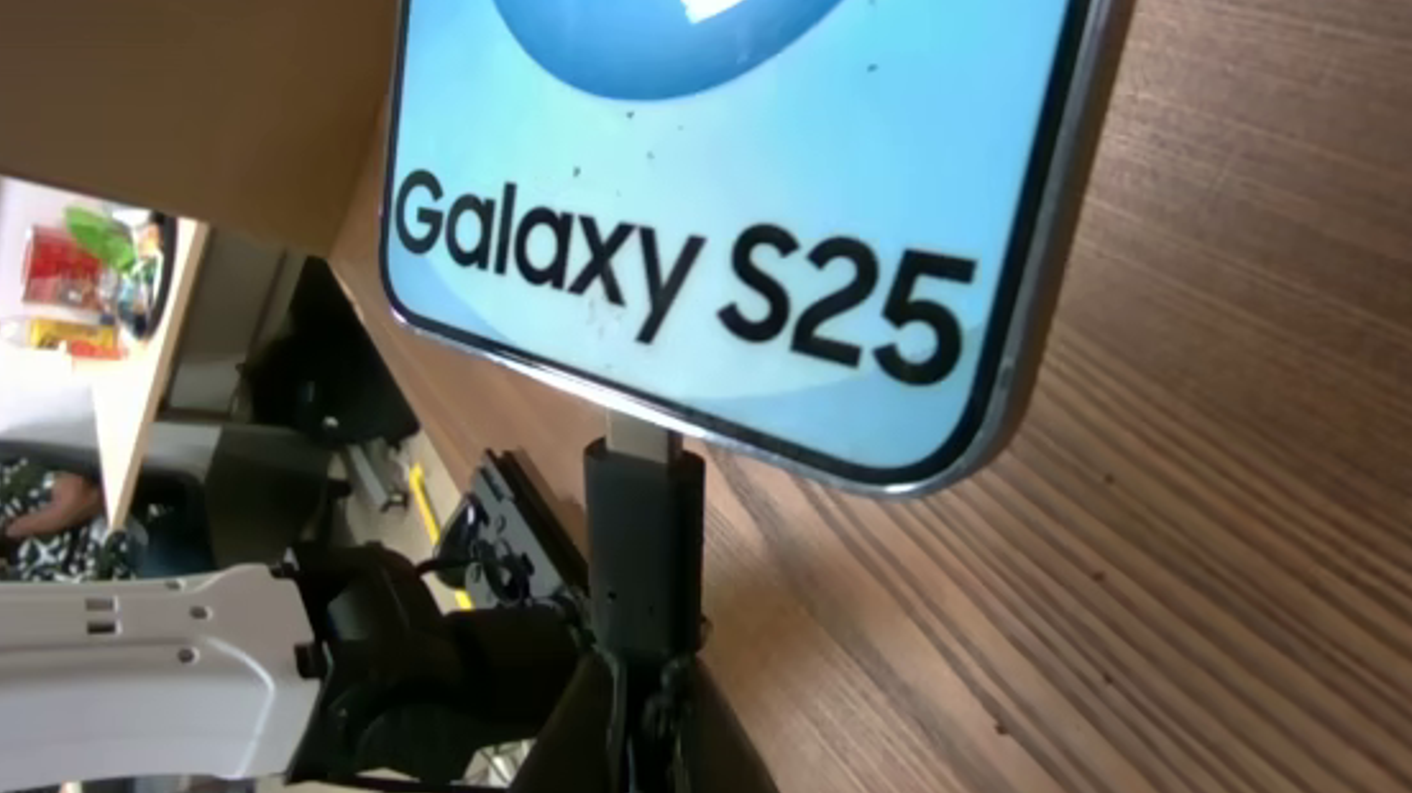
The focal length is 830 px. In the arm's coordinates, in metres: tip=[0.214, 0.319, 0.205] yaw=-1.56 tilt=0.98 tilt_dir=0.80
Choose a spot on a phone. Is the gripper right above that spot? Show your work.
Phone: at (743, 134)
Spot straight below the gripper: (1189, 613)
Gap right in the image ≈ 0.036 m, after correcting for the viewing angle (in raw pixels, the point is left of the landing spot)
Gap up in the image ≈ 0.047 m
Image right, in the arm's axes = (cos(yaw), sin(yaw)) = (cos(-1.56), sin(-1.56)) = (0.011, -1.000)
Image up, in the arm's axes = (-sin(yaw), cos(yaw)) = (1.000, 0.011)
Move = gap right · image right + gap up · image up = 0.036 · (0.011, -1.000) + 0.047 · (1.000, 0.011) = (0.047, -0.035) m
Target = tip + move = (0.214, 0.319) + (0.047, -0.035) = (0.261, 0.284) m
Distance to move = √(0.047² + (-0.035)²) = 0.059 m
Lined up (within 0.02 m)? 0.059 ≥ 0.02, so no
